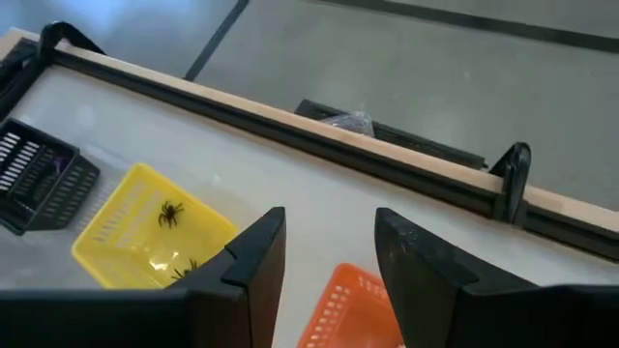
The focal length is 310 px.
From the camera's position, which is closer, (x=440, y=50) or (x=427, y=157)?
(x=427, y=157)

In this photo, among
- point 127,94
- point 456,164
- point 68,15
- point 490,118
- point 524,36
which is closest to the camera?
point 456,164

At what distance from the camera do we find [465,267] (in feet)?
0.222

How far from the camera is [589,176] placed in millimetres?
1023

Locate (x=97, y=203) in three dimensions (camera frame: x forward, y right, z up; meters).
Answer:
(0.406, -0.272, -0.039)

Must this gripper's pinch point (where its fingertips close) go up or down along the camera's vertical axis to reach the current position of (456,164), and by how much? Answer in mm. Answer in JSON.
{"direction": "up", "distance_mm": 27}

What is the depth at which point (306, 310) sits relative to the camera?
30.1 centimetres

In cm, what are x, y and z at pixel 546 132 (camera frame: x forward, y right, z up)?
(110.6, 83.8, 14.3)

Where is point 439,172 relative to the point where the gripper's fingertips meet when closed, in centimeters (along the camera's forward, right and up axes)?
(19.8, 11.6, 1.9)

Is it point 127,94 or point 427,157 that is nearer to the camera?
point 427,157

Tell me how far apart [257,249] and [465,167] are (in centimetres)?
29.5

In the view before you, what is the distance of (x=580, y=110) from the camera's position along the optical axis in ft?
3.639

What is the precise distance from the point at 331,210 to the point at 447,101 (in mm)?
1092

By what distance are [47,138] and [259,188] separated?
0.910 ft

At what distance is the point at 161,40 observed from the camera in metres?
1.799

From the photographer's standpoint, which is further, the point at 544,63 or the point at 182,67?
the point at 182,67

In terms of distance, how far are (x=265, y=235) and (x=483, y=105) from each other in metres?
1.330

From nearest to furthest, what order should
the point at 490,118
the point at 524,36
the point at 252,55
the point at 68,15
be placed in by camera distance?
the point at 490,118 < the point at 524,36 < the point at 252,55 < the point at 68,15

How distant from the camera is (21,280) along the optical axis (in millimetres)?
388

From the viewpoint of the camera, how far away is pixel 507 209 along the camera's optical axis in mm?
268

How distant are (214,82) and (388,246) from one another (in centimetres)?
163.5

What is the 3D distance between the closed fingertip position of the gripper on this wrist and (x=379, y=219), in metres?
0.015

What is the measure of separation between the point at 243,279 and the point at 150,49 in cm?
207.4

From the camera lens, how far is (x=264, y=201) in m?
0.352

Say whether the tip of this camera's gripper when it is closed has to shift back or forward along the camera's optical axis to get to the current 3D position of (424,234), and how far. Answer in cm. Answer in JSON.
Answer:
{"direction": "back", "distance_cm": 2.4}

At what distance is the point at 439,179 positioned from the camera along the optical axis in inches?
12.13

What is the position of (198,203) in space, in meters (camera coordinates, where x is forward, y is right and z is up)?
(0.302, -0.104, -0.028)
